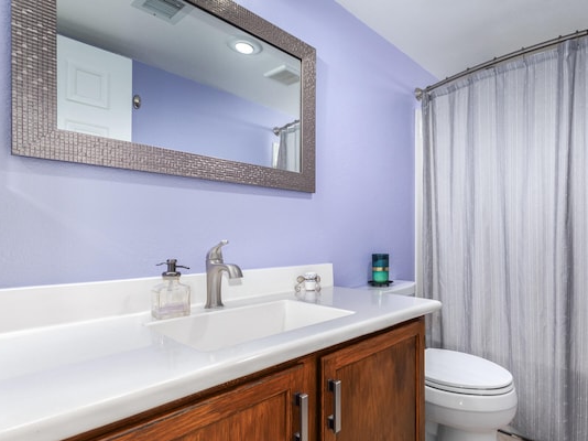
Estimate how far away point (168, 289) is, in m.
0.93
